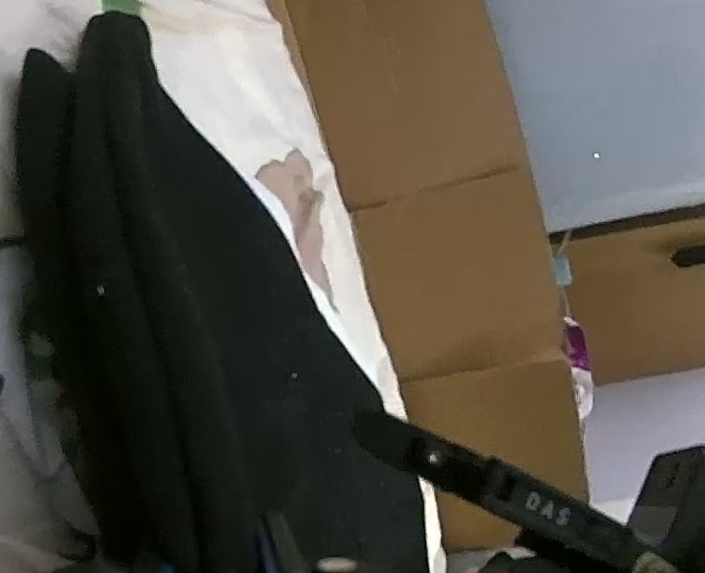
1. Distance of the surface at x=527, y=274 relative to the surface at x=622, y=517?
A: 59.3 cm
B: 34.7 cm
B: 34.7 cm
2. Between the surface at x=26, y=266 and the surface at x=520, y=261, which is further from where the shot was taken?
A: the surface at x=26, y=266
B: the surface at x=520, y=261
B: the surface at x=520, y=261
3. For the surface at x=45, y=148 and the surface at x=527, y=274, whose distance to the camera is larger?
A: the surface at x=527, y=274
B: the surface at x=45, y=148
A: the surface at x=527, y=274
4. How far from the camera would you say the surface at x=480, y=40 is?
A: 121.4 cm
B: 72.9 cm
B: 72.9 cm
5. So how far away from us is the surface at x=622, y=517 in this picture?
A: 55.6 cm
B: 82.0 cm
B: 82.0 cm
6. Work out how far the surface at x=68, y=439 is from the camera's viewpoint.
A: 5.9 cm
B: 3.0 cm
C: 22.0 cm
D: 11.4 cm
C: 22.0 cm
